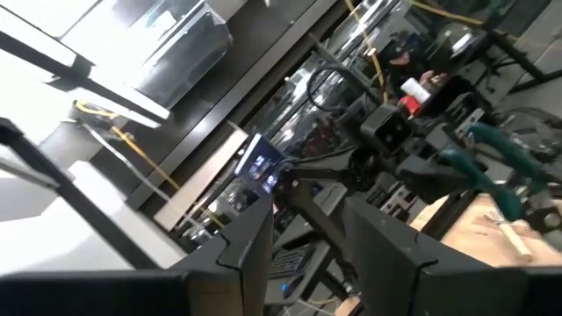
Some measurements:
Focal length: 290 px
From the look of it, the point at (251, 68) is 3.6 m from the camera.
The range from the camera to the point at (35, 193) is 2.9 m.
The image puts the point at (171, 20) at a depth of 2.3 m.
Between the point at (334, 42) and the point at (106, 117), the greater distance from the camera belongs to the point at (334, 42).
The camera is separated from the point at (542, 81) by 2.7 m.
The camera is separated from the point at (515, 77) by 3.1 m.
